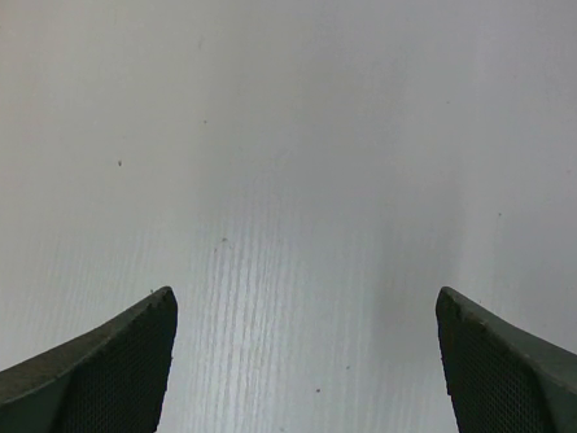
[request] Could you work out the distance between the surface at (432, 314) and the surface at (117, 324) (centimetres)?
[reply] ~18.5 cm.
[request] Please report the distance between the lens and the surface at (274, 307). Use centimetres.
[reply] ~27.9 cm.
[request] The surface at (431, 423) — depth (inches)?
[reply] ~9.9 in.
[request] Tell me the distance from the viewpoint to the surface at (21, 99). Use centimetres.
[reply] ~33.6 cm.
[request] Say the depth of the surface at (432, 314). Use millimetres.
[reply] ~259 mm.
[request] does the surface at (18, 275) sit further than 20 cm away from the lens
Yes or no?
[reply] Yes.
